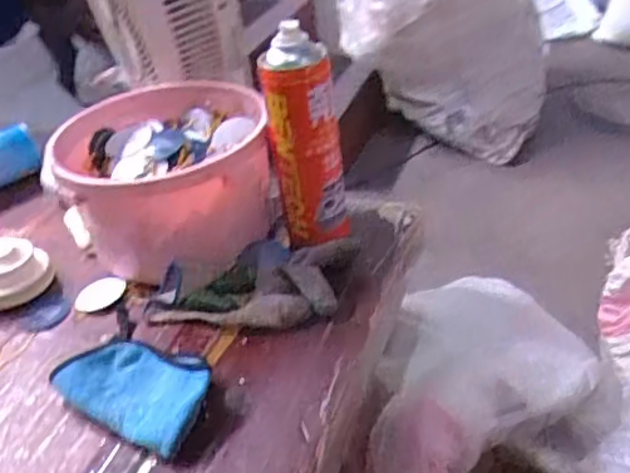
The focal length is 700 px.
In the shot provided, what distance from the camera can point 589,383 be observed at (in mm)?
756

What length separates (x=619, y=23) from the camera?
2.26m

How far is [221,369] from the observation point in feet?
1.99

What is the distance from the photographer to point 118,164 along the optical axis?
724 millimetres

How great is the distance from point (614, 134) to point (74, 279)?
5.459 ft

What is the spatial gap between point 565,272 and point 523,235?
138 mm

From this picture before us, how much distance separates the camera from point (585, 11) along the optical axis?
245.6cm

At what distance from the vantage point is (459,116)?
1.93 meters

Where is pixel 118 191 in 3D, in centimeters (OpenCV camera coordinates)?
(-17.7, -4.1, 62.5)

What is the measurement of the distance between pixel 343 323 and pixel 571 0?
87.48 inches

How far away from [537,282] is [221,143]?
121.4 centimetres

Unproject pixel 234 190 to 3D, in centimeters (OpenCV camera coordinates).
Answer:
(-7.7, -4.4, 65.8)

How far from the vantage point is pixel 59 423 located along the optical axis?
0.58 metres

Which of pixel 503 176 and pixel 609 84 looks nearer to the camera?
pixel 503 176

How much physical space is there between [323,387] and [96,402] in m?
0.19

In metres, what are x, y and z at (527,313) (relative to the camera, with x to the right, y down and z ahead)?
(0.271, 0.098, 0.891)

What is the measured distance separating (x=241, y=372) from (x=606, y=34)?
209.9 cm

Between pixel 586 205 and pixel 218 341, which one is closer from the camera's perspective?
pixel 218 341

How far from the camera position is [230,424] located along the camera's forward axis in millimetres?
560

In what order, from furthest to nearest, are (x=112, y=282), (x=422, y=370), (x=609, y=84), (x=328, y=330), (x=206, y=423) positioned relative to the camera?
(x=609, y=84) > (x=422, y=370) > (x=112, y=282) > (x=328, y=330) > (x=206, y=423)

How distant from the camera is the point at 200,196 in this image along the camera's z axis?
2.100 feet

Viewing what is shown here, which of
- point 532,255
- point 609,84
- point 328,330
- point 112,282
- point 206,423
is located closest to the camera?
point 206,423

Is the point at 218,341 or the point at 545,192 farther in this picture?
the point at 545,192
